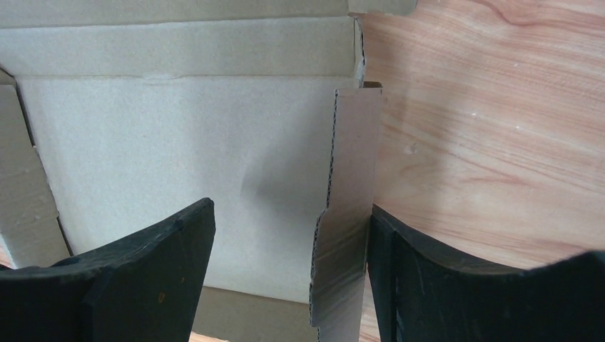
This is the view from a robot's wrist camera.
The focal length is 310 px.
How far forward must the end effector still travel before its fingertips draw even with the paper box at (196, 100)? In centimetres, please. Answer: Looks like 4.7 centimetres.
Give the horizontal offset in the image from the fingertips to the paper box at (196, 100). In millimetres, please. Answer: 48 millimetres to the left, roughly.
